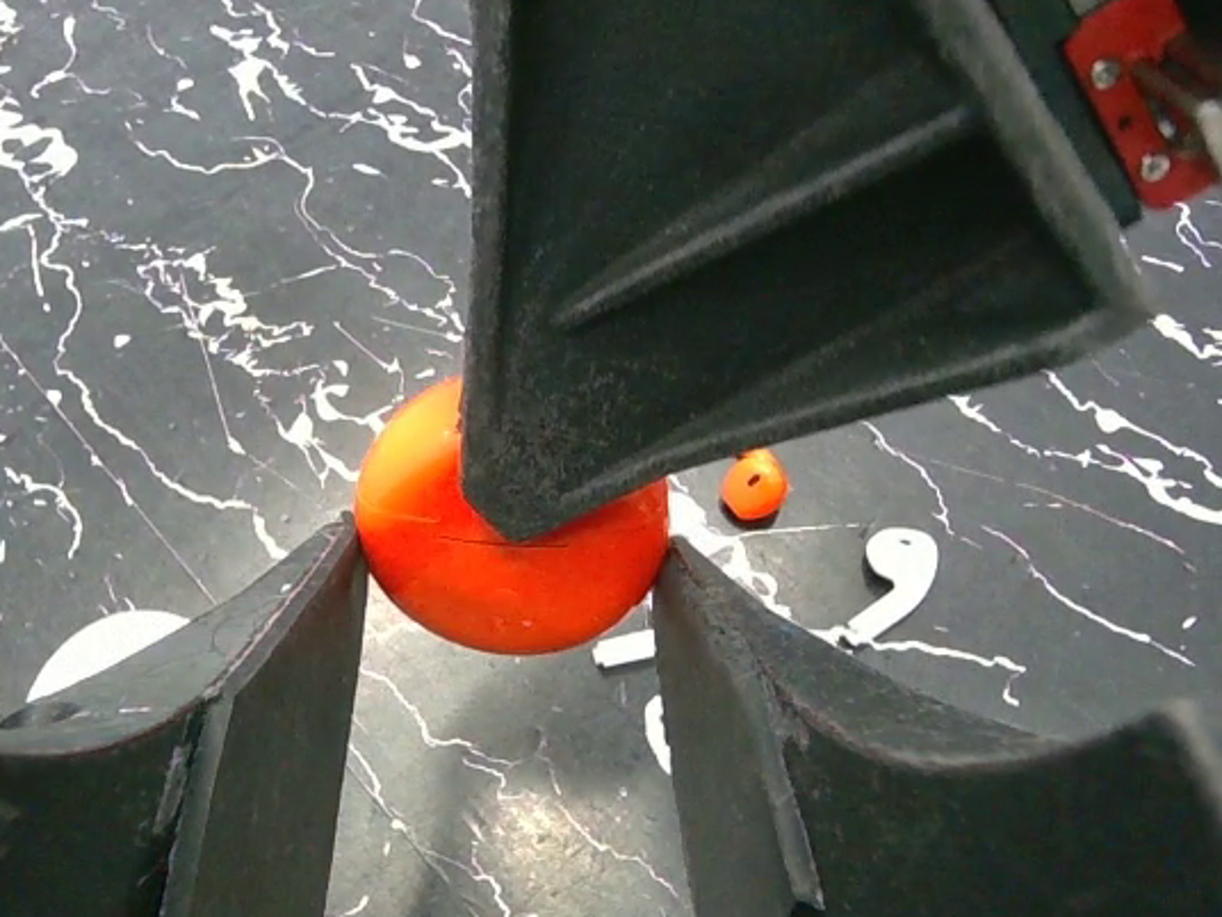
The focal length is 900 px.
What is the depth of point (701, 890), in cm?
11.2
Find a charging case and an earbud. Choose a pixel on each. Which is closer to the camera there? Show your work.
Charging case: pixel (514, 553), depth: about 13.1 cm
Earbud: pixel (753, 489), depth: about 23.1 cm
Compare the depths: 13.1 < 23.1
Closer to the camera: charging case
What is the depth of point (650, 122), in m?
0.084
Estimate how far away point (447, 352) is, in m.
0.273
